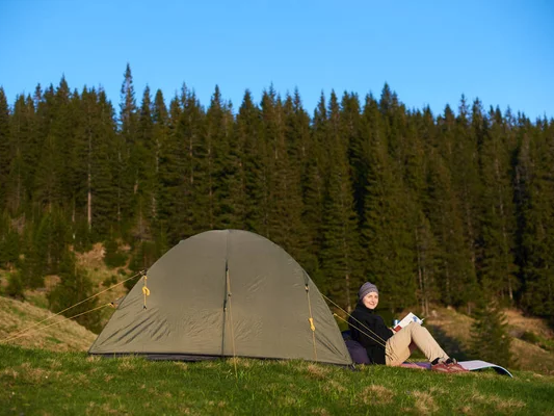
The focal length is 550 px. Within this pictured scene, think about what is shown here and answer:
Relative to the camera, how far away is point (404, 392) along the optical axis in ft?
26.0

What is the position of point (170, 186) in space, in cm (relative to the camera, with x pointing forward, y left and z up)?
(6837, 1315, 264)

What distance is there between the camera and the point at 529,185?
7875 centimetres

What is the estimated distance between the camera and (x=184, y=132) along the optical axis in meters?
74.7

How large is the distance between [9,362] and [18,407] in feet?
7.58

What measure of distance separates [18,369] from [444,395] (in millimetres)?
6180

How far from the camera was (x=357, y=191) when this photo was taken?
260 feet

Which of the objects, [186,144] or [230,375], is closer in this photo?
[230,375]

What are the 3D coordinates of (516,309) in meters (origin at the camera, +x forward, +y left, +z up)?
(71.39, -30.76, -13.04)

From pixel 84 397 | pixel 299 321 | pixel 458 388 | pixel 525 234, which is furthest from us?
pixel 525 234

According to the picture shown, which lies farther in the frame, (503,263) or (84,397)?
(503,263)

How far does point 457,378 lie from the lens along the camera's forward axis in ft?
32.0

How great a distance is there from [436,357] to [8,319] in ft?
58.3

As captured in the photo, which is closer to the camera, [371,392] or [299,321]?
[371,392]

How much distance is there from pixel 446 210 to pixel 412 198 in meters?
4.80

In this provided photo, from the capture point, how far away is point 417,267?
67.7 m

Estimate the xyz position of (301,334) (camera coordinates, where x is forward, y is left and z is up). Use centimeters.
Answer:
(1095, -49, -250)

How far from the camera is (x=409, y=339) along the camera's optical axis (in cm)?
1046

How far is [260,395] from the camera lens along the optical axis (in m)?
7.55

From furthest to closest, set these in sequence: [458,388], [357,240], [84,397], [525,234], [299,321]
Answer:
[525,234]
[357,240]
[299,321]
[458,388]
[84,397]

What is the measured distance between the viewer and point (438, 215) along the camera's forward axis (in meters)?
74.4

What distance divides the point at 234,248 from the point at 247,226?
169ft

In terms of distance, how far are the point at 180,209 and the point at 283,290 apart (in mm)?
54880
